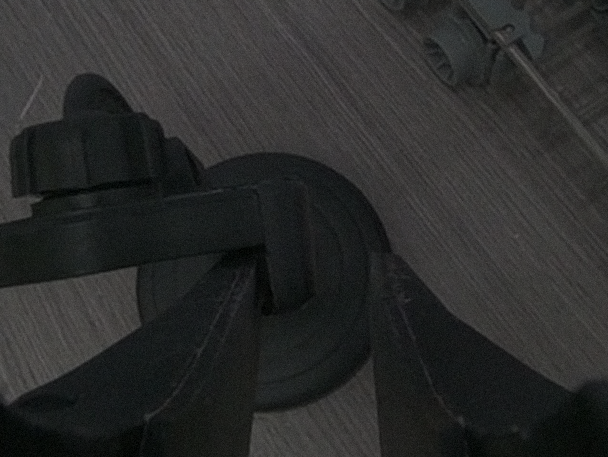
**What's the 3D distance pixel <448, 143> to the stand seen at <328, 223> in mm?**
Approximately 70 mm

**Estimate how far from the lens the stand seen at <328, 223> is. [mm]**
Approximately 313 mm

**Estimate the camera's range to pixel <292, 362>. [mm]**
Approximately 308 mm

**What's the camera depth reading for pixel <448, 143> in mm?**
Approximately 336 mm

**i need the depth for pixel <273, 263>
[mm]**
Approximately 136 mm

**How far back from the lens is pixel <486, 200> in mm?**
Approximately 327 mm

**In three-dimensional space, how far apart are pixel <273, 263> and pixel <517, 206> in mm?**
Approximately 213 mm

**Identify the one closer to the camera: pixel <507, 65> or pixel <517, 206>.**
Pixel <507, 65>

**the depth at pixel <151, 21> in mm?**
Approximately 372 mm

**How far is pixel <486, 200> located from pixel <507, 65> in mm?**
Approximately 73 mm

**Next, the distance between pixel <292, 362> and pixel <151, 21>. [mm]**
Approximately 186 mm

